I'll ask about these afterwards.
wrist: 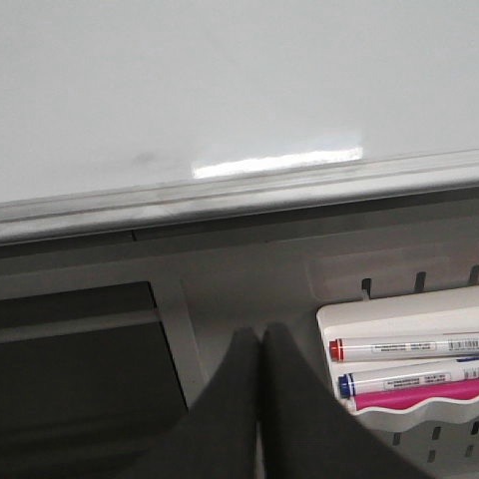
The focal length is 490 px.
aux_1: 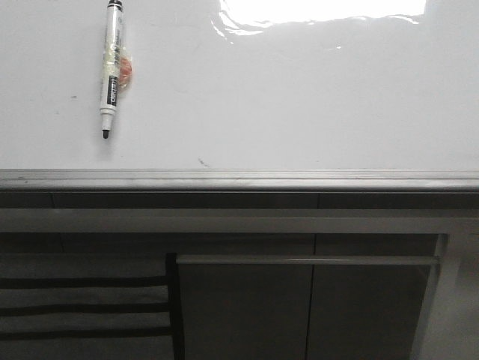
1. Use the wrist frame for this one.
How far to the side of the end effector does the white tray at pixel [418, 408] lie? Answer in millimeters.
99 mm to the right.
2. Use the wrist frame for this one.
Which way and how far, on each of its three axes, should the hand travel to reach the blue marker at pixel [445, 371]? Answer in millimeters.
Shift 125 mm to the right, 136 mm down and 177 mm forward.
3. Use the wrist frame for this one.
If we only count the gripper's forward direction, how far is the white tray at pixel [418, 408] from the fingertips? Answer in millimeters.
The white tray at pixel [418, 408]: 151 mm.
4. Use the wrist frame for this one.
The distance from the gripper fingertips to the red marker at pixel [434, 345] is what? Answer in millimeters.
Around 267 mm to the red marker at pixel [434, 345].
